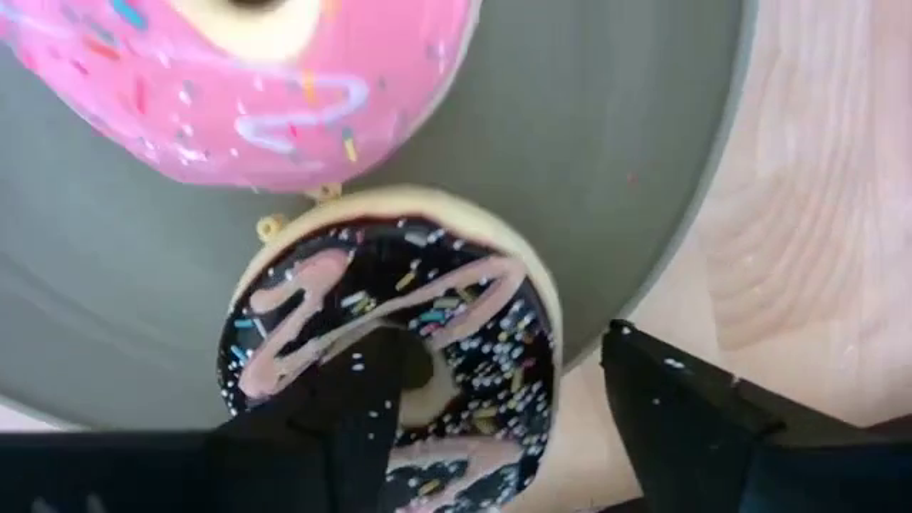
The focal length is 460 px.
Tell me whether the hand should shift up or down, as the wrist camera sees it, to point at the chocolate-sprinkled donut seen at column 470, row 305. up
What lateral offset separates the chocolate-sprinkled donut seen at column 470, row 305 from the gripper's fingertips, in millimeters? Use signs: + is right. -8
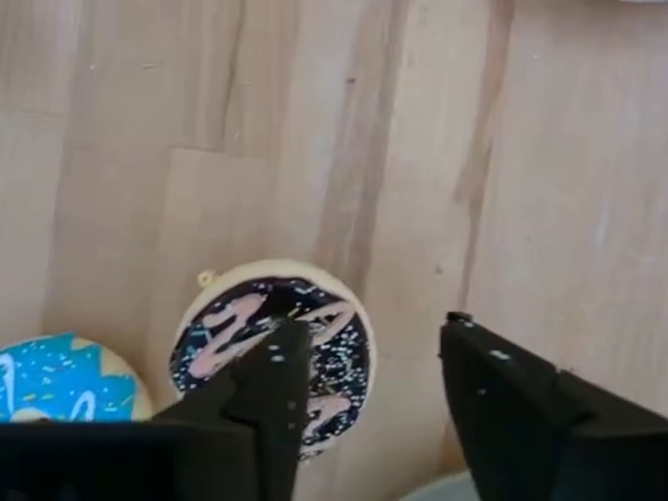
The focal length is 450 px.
Tell me whether the hand should shift up or down, as the wrist camera sees it, to point at the blue-iced donut seen at column 45, row 383. down
What lateral offset separates the chocolate-sprinkled donut seen at column 340, row 365 from the gripper's fingertips, in millimeters? Positive means right. -8
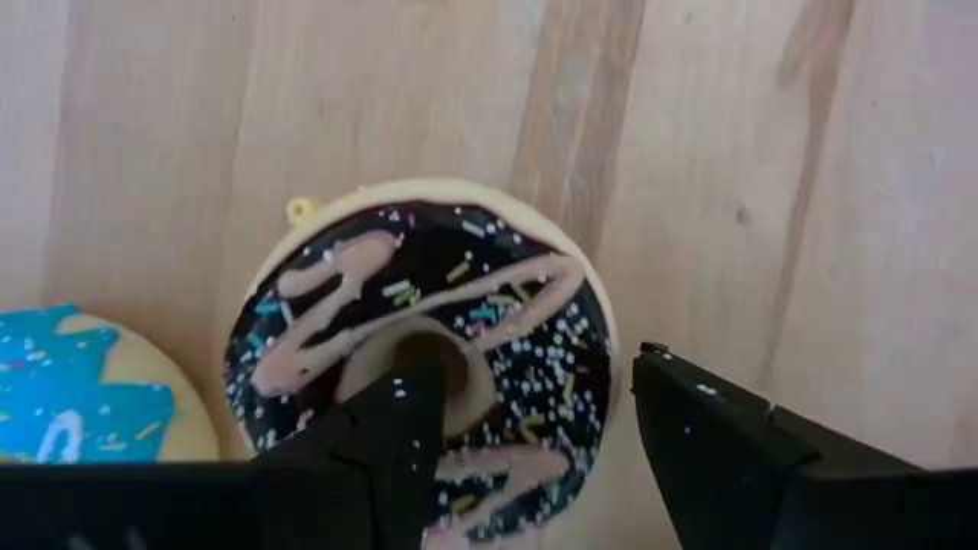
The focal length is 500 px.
What lateral offset separates the chocolate-sprinkled donut seen at column 535, row 364 from the gripper's fingertips, in millimeters? Count right as positive. -2
